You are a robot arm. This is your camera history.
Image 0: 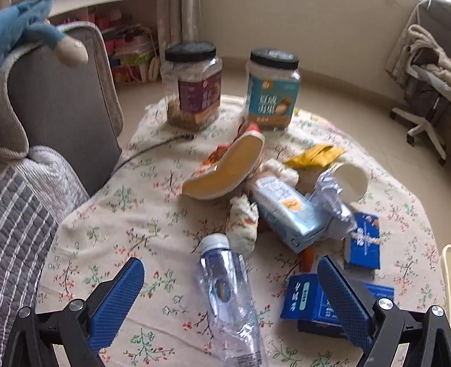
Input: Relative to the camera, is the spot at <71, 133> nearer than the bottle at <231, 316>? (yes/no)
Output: No
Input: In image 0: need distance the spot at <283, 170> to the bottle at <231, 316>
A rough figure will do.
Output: 9 in
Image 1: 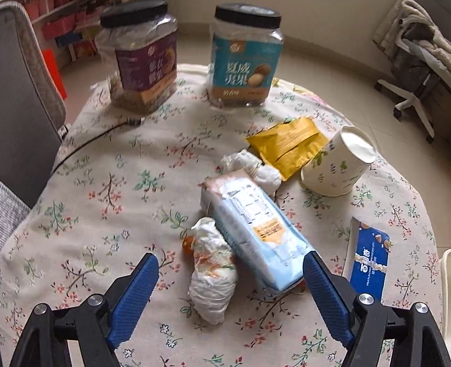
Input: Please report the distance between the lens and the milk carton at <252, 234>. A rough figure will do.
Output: 7 in
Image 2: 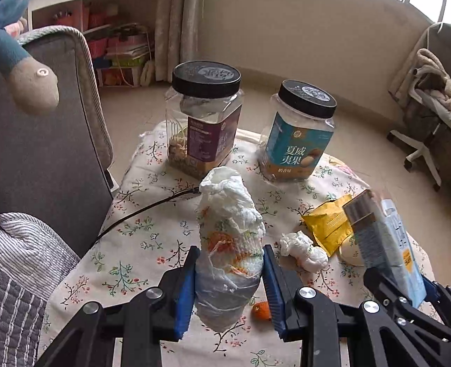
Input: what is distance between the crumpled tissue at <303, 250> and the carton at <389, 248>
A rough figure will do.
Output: 5 in
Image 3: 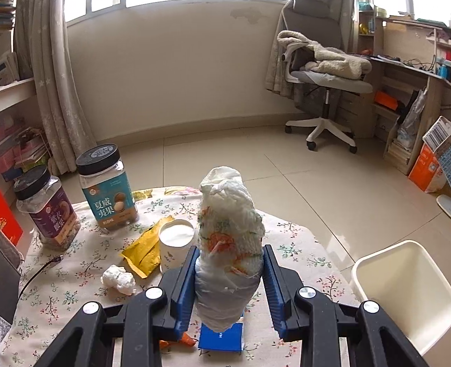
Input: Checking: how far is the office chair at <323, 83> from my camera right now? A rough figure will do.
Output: 41 in
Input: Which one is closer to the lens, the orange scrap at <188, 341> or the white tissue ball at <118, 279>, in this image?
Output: The orange scrap
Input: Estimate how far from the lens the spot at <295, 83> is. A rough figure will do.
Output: 57 in
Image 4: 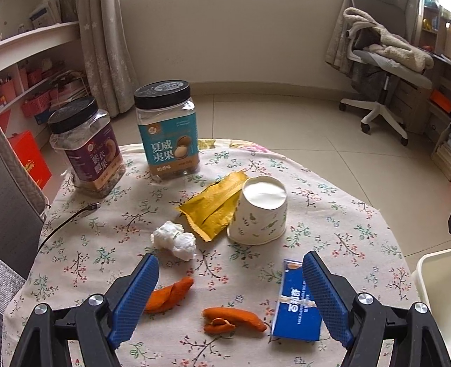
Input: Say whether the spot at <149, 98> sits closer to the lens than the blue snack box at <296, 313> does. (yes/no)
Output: No
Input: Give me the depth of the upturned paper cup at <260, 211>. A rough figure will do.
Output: 9 in
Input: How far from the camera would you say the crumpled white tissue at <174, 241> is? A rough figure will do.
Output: 10 in
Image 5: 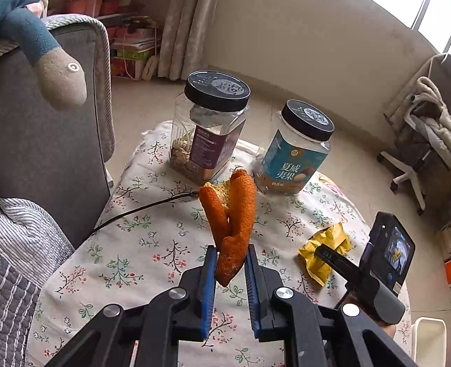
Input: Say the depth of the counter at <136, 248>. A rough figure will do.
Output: 10 in
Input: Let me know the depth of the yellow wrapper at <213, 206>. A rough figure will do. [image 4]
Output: 12 in
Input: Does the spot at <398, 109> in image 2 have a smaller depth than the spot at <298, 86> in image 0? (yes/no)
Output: No
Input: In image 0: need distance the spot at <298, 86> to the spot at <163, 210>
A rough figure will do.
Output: 13 in
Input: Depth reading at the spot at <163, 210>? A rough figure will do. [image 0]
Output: 13 in
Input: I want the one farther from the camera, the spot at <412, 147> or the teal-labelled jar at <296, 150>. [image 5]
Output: The spot at <412, 147>
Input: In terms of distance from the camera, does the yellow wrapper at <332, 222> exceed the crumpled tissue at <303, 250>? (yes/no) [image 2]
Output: Yes
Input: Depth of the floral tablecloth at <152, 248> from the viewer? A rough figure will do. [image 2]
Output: 10 in
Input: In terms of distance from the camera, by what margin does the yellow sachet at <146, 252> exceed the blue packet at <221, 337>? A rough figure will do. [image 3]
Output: 5 in
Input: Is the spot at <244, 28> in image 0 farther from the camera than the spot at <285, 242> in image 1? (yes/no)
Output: Yes
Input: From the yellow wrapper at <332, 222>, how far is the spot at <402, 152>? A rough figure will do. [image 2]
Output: 57 in
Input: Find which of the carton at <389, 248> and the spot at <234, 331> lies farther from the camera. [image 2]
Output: The spot at <234, 331>
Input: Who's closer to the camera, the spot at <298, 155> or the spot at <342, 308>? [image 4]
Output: The spot at <342, 308>
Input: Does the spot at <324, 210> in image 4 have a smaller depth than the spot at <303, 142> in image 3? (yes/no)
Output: Yes
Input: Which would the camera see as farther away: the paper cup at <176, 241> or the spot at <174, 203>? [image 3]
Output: The spot at <174, 203>
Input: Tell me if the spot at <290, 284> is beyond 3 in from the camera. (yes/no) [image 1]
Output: Yes
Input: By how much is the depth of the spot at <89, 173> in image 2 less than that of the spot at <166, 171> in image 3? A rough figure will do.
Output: 34 in
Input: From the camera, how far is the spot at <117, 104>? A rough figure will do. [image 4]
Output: 48 in
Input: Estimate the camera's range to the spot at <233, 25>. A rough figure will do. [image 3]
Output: 49 in
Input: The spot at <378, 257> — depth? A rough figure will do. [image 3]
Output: 12 in
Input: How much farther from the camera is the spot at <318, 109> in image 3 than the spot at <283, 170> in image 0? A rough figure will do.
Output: 45 in
